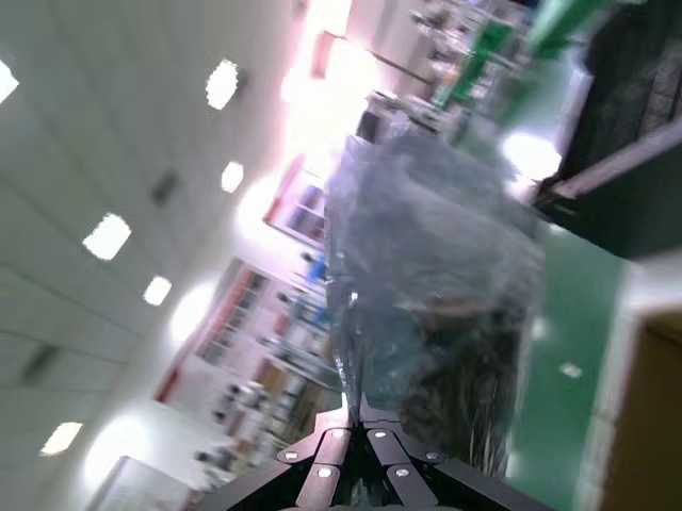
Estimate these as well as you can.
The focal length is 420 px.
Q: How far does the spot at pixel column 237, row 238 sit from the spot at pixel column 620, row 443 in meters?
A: 8.69 m
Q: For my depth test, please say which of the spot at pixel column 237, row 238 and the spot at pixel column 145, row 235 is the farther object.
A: the spot at pixel column 237, row 238
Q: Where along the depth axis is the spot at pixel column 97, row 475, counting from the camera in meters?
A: 7.04 m
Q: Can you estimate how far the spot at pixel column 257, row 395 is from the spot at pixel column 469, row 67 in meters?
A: 5.83 m
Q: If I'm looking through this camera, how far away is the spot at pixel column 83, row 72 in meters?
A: 3.60 m
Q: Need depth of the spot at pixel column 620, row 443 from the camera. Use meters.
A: 0.26 m
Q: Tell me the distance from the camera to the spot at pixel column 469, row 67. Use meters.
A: 5.34 m
